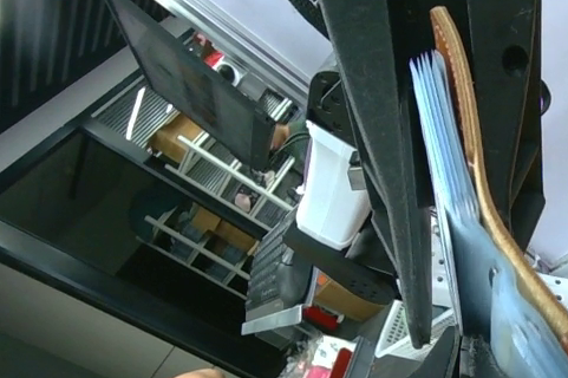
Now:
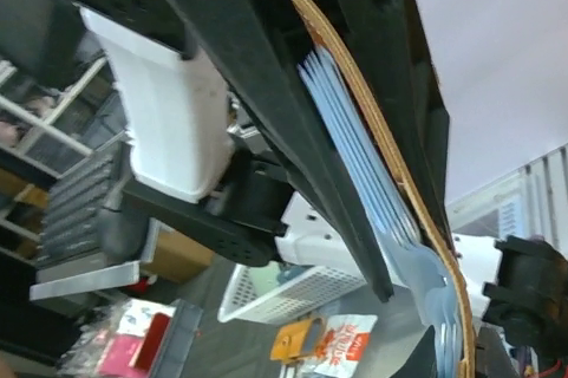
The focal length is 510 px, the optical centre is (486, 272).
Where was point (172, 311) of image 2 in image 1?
[354, 346]
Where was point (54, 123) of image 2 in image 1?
[274, 191]
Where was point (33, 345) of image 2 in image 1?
[256, 372]
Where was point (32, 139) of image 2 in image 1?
[260, 206]
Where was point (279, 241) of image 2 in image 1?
[399, 283]
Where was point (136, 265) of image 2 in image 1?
[300, 308]
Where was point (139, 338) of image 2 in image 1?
[328, 369]
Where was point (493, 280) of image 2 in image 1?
out of view
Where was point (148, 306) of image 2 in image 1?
[335, 342]
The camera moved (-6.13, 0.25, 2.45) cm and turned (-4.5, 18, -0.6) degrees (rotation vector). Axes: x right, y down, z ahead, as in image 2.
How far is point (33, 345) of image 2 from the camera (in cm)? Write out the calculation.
Match in image 1: (256, 372)
Lens distortion: too large to triangulate
Depth ≈ 336.2 cm
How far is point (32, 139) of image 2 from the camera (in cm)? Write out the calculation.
Match in image 1: (260, 206)
Lens distortion: too large to triangulate
Depth ≈ 343.7 cm
